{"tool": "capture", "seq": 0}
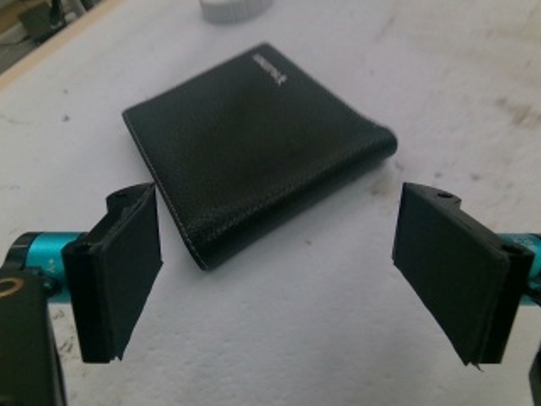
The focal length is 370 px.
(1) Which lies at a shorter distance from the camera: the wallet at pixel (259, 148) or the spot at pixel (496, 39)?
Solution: The wallet at pixel (259, 148) sits closer.
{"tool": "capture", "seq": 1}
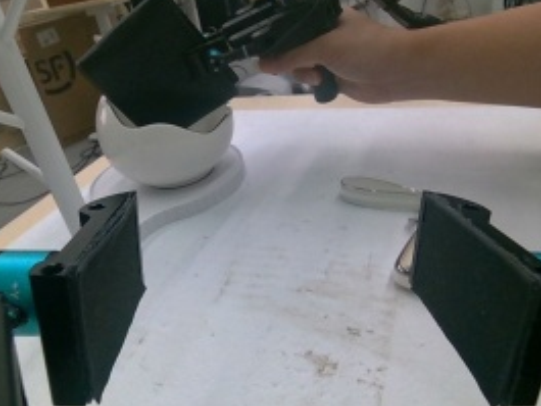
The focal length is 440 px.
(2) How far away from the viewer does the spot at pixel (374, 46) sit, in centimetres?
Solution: 37.3 centimetres.
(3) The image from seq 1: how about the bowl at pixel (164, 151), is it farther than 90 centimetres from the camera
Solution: No
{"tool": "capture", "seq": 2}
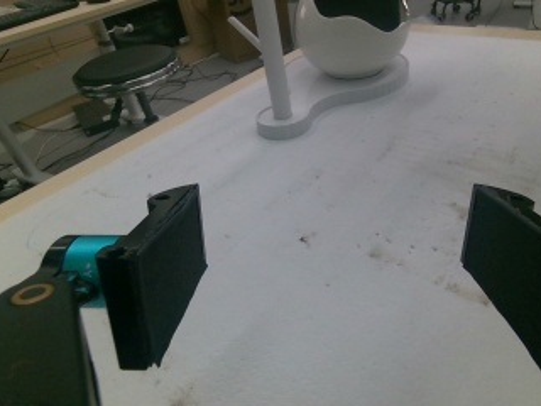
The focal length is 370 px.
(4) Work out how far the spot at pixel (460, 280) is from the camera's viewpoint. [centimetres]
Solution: About 21.0 centimetres.
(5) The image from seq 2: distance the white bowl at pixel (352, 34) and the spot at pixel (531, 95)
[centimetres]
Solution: About 20.3 centimetres.
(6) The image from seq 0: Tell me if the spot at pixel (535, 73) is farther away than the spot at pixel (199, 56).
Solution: No
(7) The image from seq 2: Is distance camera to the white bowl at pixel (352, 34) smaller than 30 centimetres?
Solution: No
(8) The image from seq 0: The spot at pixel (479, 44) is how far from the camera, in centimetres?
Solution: I'd estimate 20.6 centimetres.
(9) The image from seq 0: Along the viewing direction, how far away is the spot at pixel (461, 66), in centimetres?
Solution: 19.8 centimetres, roughly.
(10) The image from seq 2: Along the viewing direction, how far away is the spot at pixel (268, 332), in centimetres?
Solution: About 20.6 centimetres from the camera.
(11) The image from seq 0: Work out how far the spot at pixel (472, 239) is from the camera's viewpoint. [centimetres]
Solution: 7.8 centimetres from the camera.
